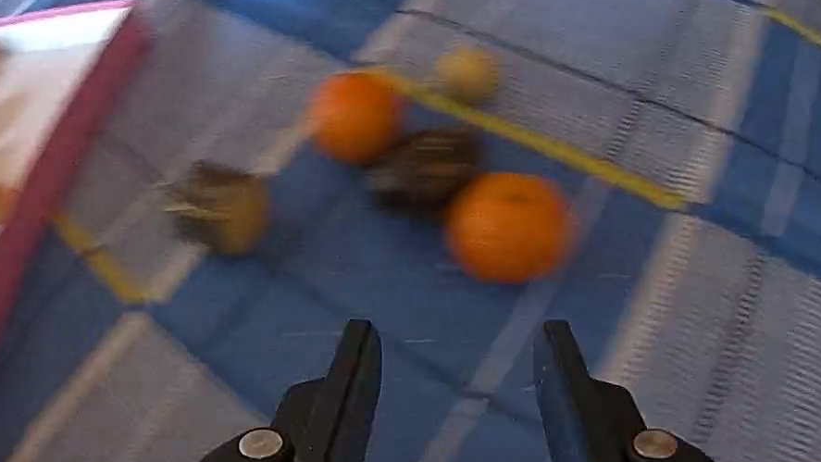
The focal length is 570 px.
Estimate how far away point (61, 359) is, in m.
0.192
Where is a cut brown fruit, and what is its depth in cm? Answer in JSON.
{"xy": [223, 207], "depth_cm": 20.1}
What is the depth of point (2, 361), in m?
0.190
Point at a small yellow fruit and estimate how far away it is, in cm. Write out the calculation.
Pixel: (468, 70)
Edges: (437, 63), (497, 85)
Span in the image = √((497 - 437)² + (85 - 63)²) = 64 px
True span ≈ 2.9 cm
Depth = focal length × true span / span in the image = 570 × 2.9 / 64 = 25.8 cm
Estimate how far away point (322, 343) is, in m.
0.202
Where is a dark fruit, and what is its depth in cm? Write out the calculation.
Pixel: (427, 170)
Edges: (390, 211), (459, 127)
Span in the image = √((459 - 390)² + (211 - 127)²) = 109 px
True span ≈ 4.1 cm
Depth = focal length × true span / span in the image = 570 × 4.1 / 109 = 21.4 cm
